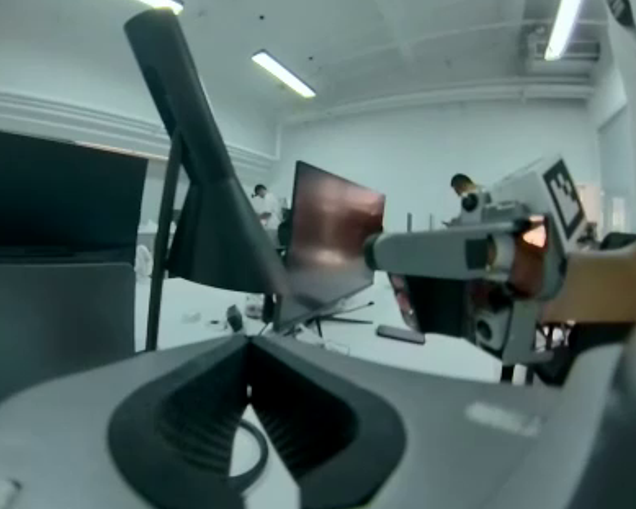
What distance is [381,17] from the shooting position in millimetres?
2479

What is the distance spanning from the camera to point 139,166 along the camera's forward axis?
455mm

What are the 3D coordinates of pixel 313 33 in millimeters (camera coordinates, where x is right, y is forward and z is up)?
(139, 2723, 3050)

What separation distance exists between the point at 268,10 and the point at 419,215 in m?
3.481

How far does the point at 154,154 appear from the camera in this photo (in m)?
2.770

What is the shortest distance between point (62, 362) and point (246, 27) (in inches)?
155.20

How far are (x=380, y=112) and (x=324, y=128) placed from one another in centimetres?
103.4

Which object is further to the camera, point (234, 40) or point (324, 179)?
point (234, 40)

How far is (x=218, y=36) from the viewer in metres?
2.472

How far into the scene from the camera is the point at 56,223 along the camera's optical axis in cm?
31.9

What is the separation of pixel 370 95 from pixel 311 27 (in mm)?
1598

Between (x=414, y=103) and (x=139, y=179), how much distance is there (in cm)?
429.1

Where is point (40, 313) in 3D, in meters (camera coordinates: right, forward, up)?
(-0.383, 0.210, -0.106)

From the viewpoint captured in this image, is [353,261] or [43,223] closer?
[43,223]

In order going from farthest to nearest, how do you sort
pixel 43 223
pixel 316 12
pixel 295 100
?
pixel 295 100 > pixel 316 12 > pixel 43 223

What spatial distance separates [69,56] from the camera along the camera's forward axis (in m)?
1.237

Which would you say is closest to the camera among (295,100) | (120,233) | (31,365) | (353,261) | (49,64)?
(31,365)

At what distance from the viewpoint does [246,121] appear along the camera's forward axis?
12.665ft

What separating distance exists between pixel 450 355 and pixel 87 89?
3.646 meters

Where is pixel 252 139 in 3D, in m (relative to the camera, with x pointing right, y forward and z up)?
(-1.121, 4.091, 2.104)

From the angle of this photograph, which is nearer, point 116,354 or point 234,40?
point 116,354

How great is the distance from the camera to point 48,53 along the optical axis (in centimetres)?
102.3

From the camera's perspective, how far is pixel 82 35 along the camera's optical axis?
1.253 meters
